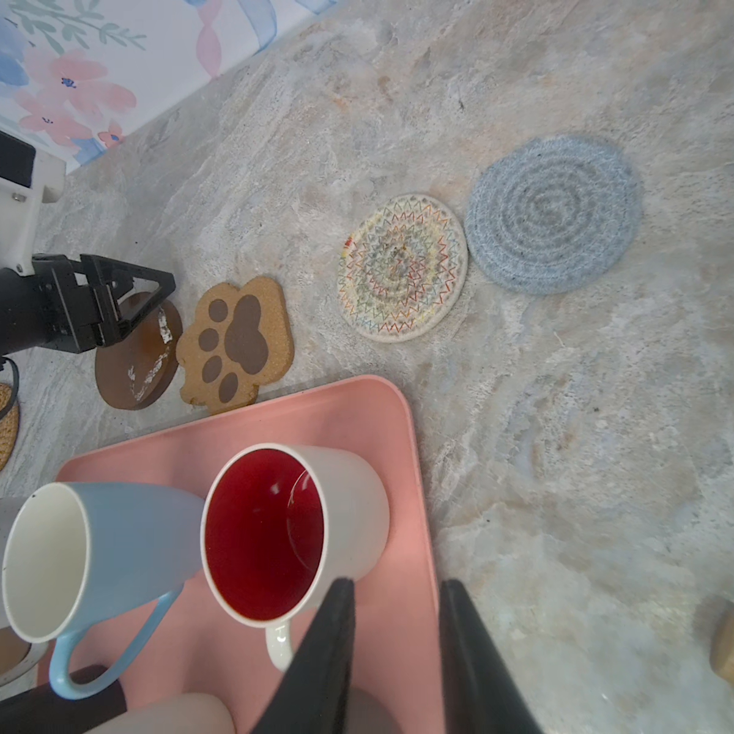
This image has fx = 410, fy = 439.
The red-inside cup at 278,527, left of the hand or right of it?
I'd say left.
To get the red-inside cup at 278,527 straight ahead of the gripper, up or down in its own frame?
Shift down.
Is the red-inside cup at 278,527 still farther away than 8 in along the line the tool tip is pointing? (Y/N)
N
